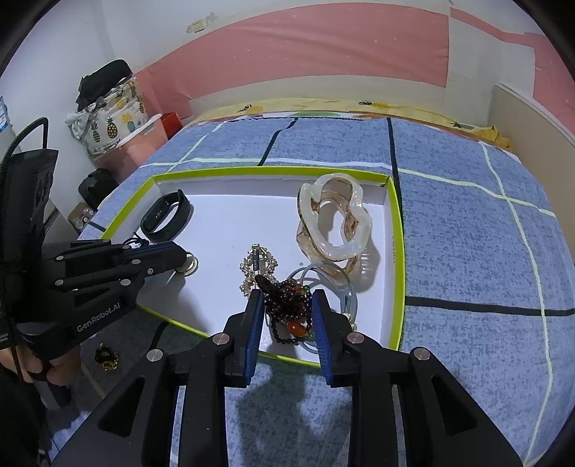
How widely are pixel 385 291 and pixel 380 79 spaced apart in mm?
1257

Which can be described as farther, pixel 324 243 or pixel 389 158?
pixel 389 158

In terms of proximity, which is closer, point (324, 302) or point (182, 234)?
point (324, 302)

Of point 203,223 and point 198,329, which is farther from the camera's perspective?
point 203,223

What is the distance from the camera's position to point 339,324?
0.089m

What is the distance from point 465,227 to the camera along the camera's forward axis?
0.159 m

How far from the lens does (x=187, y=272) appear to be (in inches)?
6.81

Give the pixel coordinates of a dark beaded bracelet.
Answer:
(289, 305)

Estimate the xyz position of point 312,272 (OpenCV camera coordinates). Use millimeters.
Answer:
(19, 22, 156)

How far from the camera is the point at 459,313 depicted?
116 mm

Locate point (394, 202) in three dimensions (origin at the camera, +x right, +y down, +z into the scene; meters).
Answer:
(0.081, -0.029, 0.150)

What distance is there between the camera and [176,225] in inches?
7.97

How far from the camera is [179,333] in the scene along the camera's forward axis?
0.140 m

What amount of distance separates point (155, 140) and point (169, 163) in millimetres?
1181

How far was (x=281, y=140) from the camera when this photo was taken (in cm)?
28.4

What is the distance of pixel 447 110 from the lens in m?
0.827

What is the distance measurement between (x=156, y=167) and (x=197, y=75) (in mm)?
1393

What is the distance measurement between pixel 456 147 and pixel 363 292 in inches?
11.05
